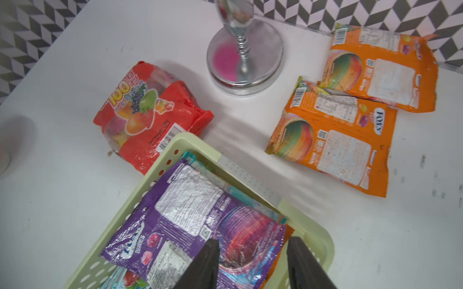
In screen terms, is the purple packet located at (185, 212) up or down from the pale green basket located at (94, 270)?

up

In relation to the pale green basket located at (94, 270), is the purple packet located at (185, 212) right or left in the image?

right

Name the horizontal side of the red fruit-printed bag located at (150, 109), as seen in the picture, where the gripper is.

right

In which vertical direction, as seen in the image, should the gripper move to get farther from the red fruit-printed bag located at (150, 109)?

down

